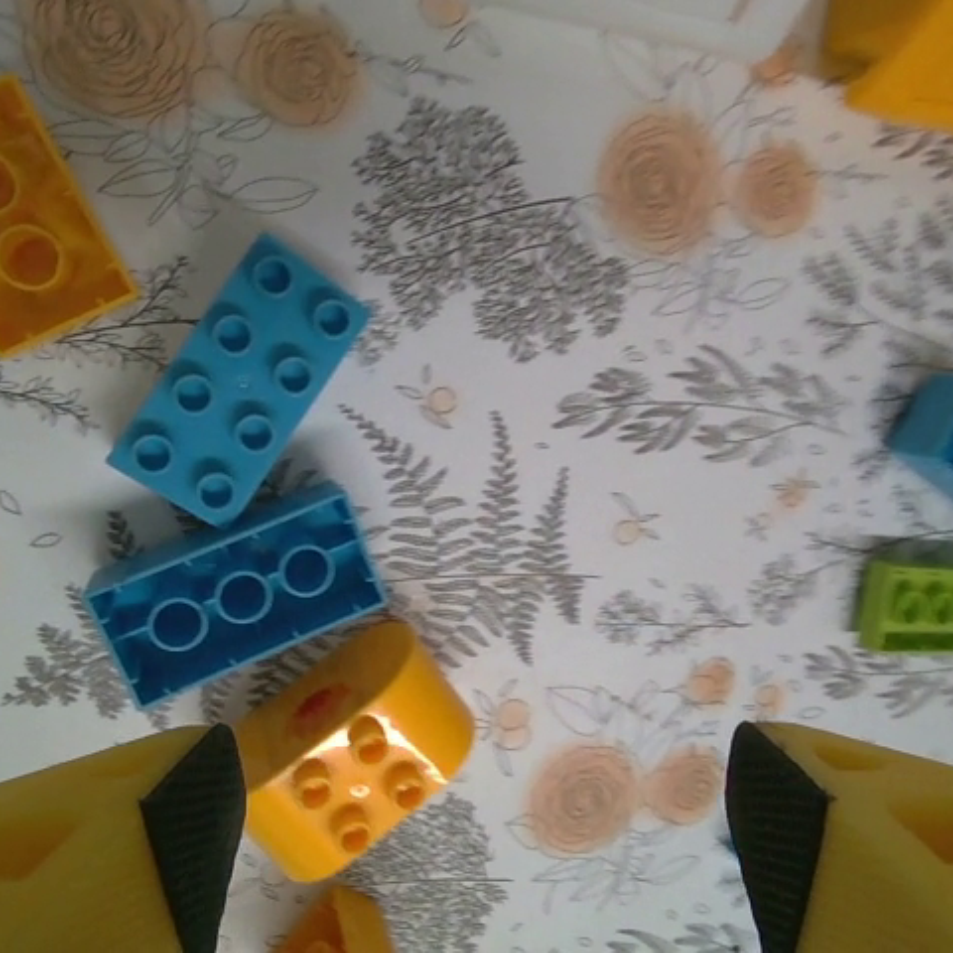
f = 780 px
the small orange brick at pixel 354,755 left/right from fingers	left by 29 mm
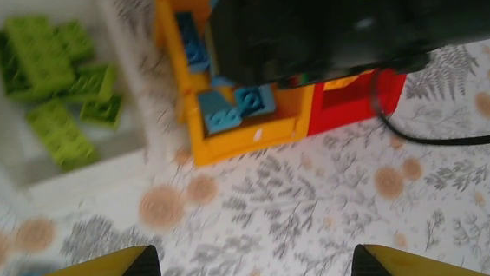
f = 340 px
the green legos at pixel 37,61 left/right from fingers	left by 178 mm
